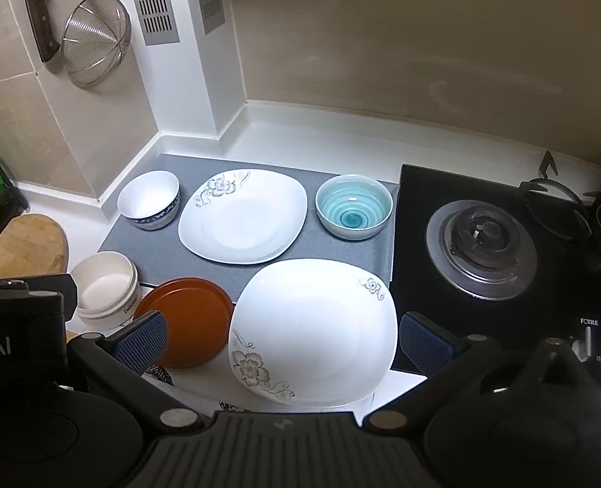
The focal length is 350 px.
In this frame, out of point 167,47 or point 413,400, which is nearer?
point 413,400

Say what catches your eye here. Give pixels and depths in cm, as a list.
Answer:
- light blue bowl (353, 205): 59.2 cm
- brown round plate (194, 321): 47.5 cm
- black gas stove (482, 244): 50.4 cm
- cream bowl (105, 285): 51.7 cm

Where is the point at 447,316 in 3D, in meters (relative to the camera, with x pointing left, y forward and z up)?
(-0.211, 0.471, -0.104)

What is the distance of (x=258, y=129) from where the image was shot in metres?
0.78

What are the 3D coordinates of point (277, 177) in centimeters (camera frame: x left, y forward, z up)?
(4.0, 62.8, 11.9)

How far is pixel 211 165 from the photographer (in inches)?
26.97

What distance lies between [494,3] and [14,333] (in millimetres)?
705

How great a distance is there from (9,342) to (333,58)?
0.70 meters

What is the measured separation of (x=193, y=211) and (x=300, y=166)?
0.751 feet

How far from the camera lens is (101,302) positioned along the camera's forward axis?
49.7 cm

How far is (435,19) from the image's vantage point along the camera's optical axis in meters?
0.51

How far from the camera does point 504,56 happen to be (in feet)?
1.68

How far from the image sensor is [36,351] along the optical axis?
0.215 feet

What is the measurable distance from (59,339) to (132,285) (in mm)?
446

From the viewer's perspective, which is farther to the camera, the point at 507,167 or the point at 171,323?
the point at 507,167

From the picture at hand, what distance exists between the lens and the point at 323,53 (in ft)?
2.06

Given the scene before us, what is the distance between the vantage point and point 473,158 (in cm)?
67.6

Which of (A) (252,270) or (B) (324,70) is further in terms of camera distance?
(B) (324,70)
